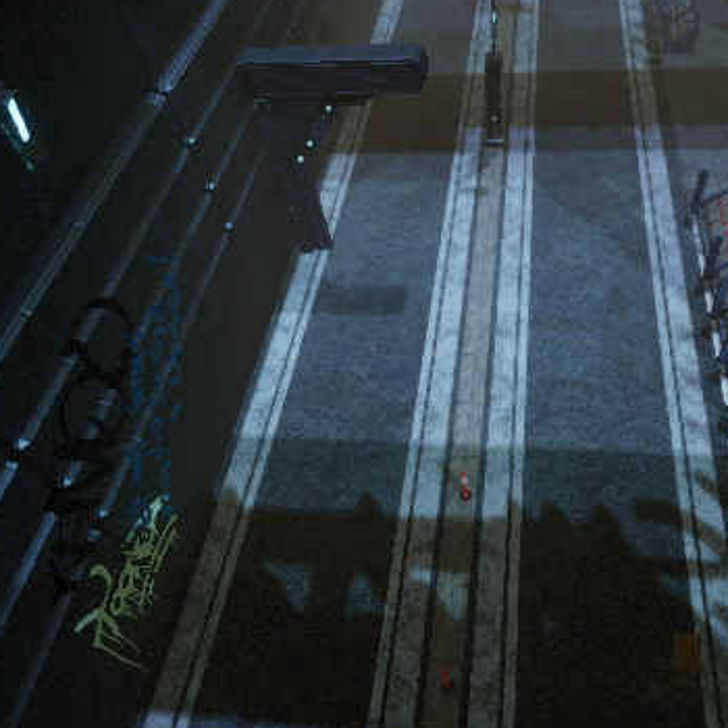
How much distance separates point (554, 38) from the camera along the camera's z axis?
71.2 ft

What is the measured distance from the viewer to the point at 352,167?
62.6 ft

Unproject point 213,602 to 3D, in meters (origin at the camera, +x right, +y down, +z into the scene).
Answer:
(-2.51, 4.13, 11.93)

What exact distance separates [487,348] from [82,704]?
9366mm

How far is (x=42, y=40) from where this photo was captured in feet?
28.8

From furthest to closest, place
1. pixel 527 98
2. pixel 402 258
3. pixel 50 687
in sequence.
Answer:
pixel 527 98
pixel 402 258
pixel 50 687

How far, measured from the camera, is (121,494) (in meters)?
10.1

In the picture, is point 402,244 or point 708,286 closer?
point 708,286

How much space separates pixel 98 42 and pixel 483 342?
8637mm

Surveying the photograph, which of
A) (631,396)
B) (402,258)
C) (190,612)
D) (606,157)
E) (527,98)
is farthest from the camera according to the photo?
(527,98)

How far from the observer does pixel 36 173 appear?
8728 millimetres

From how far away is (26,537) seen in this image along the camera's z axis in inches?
330

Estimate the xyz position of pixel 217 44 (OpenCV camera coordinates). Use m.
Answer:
(-2.54, -5.77, 12.60)

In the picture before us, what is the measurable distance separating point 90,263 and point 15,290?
1070 mm

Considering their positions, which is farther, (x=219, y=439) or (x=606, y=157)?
(x=606, y=157)

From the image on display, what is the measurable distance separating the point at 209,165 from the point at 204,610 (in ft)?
25.6

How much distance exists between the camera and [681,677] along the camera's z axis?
9.58 metres

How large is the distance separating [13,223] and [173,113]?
4.06 m

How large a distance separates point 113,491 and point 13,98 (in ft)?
16.9

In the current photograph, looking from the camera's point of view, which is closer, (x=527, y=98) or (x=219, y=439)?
(x=219, y=439)

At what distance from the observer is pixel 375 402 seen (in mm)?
13886

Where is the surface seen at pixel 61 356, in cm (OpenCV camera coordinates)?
(-376, -8, 909)

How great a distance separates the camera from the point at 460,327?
581 inches
